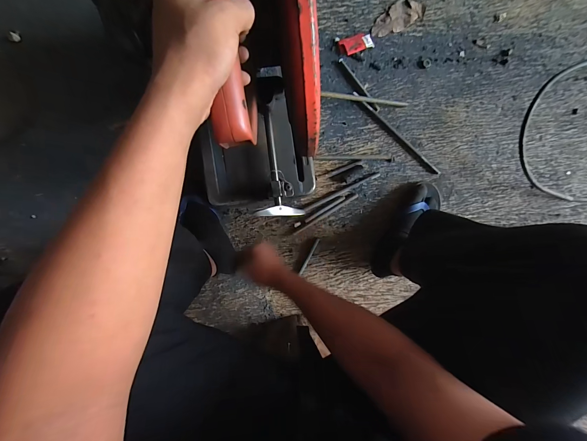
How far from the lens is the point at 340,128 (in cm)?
67.8

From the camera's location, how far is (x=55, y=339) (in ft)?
0.482

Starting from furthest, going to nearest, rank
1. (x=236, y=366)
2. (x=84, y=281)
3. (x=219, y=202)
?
(x=219, y=202) → (x=236, y=366) → (x=84, y=281)

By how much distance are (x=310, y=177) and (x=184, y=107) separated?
0.441 m

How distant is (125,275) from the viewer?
0.167 meters

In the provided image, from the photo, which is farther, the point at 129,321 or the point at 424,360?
the point at 424,360

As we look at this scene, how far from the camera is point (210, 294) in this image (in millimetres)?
682

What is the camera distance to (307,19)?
24.5cm

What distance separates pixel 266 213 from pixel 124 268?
40.7 centimetres

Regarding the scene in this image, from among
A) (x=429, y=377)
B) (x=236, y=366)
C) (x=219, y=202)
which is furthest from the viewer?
(x=219, y=202)

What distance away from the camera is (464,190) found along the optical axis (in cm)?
68.4

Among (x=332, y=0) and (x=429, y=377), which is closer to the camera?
(x=429, y=377)

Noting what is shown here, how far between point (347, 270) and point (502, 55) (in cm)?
68.8

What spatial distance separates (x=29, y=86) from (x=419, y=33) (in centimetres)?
100.6

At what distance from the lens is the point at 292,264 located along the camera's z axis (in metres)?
0.687

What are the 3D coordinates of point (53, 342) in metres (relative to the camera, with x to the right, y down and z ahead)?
(-0.133, 0.068, 0.146)

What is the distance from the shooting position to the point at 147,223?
7.04 inches

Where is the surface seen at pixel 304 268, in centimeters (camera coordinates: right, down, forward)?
(2.8, 12.6, 68.6)

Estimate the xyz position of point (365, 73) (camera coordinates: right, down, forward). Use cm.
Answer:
(18.6, -37.7, 67.5)

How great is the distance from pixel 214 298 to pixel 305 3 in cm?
63.6

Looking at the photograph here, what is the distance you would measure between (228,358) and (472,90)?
832 millimetres

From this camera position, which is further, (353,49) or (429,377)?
(353,49)

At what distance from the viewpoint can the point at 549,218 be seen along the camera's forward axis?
2.284ft
